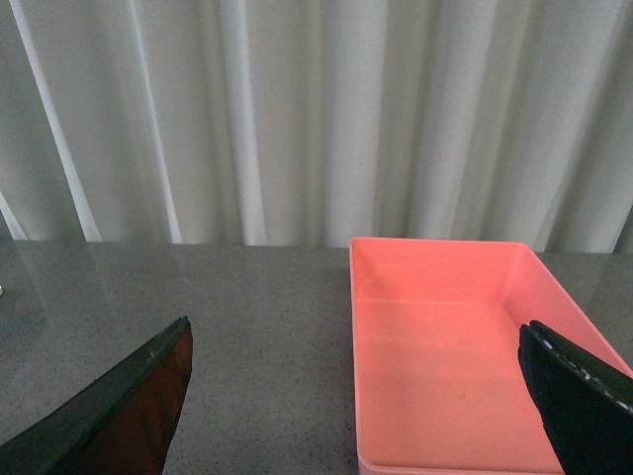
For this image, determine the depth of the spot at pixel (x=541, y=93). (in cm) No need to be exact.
60 cm

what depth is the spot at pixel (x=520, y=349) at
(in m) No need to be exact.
0.10 m

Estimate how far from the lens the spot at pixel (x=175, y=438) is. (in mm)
399 mm

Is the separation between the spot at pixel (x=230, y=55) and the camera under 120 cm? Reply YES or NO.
YES

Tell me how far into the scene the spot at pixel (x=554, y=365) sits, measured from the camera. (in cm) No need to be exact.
9 cm

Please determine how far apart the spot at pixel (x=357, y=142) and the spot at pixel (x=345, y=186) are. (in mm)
84 mm

